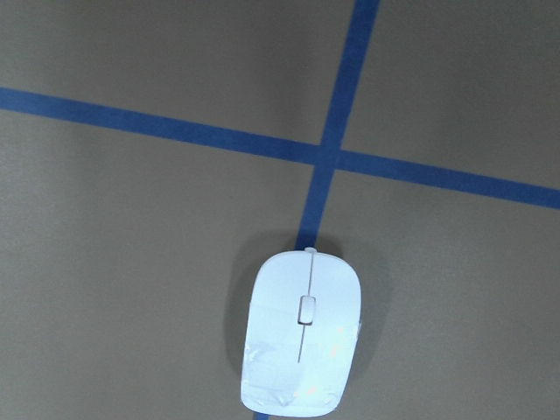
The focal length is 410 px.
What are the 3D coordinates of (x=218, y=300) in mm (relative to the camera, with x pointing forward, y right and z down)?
(224, -34, 49)

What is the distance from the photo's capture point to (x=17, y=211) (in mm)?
202

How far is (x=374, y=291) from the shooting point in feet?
0.728

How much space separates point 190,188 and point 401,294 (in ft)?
0.414

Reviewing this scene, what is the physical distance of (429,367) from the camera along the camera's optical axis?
0.242 metres

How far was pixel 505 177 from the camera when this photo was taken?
198 mm

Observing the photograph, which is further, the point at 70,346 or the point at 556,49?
the point at 70,346

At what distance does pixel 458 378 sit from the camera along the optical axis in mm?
245

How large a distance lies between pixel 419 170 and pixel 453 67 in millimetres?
47

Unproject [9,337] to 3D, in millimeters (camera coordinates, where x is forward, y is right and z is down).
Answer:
(231, -155, 72)

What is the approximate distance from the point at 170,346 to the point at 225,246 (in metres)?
0.074

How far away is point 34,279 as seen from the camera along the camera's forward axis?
0.217m

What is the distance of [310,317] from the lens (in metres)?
0.202

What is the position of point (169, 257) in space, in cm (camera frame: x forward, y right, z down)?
(21.3, -5.8, 2.4)

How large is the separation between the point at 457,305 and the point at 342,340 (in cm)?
7.0

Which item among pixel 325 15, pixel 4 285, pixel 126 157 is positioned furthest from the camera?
pixel 4 285

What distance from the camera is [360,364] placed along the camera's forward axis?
0.241 meters

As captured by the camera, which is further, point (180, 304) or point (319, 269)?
point (180, 304)

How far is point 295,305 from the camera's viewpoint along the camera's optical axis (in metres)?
0.201

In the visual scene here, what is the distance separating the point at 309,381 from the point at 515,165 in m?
0.150

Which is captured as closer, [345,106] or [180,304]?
[345,106]

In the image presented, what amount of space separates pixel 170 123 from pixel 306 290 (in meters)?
0.102

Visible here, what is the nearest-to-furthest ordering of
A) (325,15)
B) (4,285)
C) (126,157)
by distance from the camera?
(325,15) → (126,157) → (4,285)
